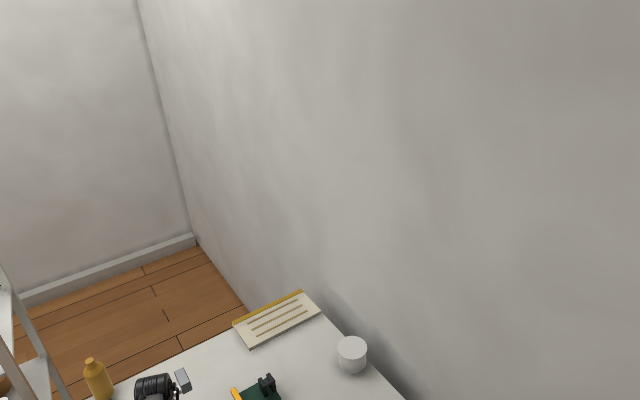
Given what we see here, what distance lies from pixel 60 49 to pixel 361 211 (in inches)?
88.01

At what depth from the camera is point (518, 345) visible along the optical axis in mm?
899

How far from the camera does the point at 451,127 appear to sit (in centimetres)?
86.4

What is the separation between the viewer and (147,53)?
2770 mm

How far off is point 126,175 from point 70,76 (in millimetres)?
713

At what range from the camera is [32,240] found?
9.265 feet

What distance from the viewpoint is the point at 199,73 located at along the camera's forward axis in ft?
6.798

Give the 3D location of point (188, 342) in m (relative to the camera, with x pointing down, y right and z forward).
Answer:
(0.833, -0.769, 2.548)

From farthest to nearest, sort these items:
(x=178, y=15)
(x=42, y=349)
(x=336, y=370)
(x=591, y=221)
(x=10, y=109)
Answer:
(x=10, y=109)
(x=178, y=15)
(x=42, y=349)
(x=336, y=370)
(x=591, y=221)

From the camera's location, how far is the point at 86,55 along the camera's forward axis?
8.499 feet

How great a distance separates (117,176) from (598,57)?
9.670 feet

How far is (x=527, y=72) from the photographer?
2.278 feet

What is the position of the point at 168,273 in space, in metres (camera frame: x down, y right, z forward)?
(0.526, -1.084, 3.120)

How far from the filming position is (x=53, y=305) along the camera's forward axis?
2895mm

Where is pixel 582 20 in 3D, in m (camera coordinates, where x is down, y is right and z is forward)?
(-0.248, 0.363, 0.603)

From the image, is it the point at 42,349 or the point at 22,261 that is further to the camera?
the point at 22,261

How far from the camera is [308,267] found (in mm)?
1707

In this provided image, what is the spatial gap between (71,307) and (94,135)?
3.737 feet

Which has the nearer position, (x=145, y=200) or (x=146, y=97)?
(x=146, y=97)

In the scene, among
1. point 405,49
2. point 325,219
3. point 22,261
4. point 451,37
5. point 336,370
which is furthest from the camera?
point 22,261

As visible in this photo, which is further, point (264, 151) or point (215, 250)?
point (215, 250)

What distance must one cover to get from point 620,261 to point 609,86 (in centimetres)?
26.5

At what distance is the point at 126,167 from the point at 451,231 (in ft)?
8.515
